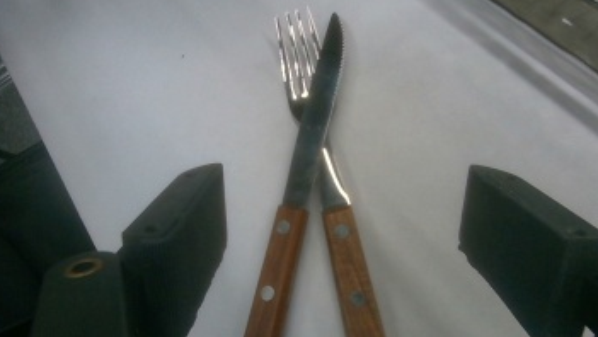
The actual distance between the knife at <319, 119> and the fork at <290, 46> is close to 5.3 centimeters.
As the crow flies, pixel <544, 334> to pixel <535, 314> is 0.4 centimeters.
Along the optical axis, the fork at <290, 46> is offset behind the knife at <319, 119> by 2.7 centimeters.
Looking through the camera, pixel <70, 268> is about 6.6 centimeters away.
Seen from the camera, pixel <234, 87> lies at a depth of 19.8 centimeters.
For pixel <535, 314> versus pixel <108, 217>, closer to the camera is pixel <535, 314>.
